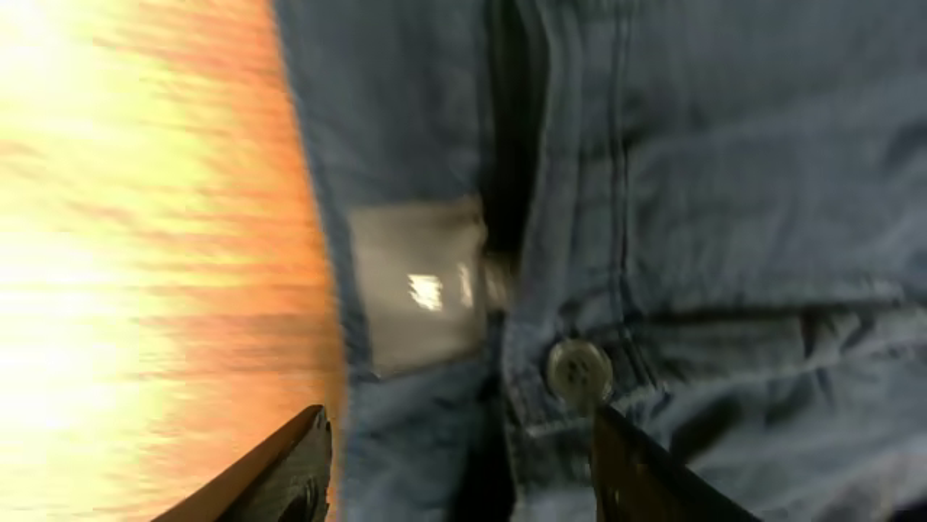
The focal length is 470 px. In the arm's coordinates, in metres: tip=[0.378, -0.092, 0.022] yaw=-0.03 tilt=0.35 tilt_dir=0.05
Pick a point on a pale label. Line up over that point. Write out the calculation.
Pale label: pixel (417, 284)
Spot straight below the gripper: (422, 350)
Gap right in the picture ≈ -0.001 m
Gap up in the picture ≈ 0.018 m
Picture right, in the arm's axes = (cos(yaw), sin(yaw)) = (cos(-0.03), sin(-0.03)) = (1.000, -0.030)
Picture up, in the arm's axes = (-sin(yaw), cos(yaw)) = (0.030, 1.000)
Move = gap right × picture right + gap up × picture up = -0.001 × (1.000, -0.030) + 0.018 × (0.030, 1.000) = (0.000, 0.018) m
New position = tip + move = (0.378, -0.092) + (0.000, 0.018) = (0.378, -0.074) m
Distance to move = √(0.000² + 0.018²) = 0.018 m
Lined up to begin with (within 0.02 m)? 0.018 < 0.02, so yes
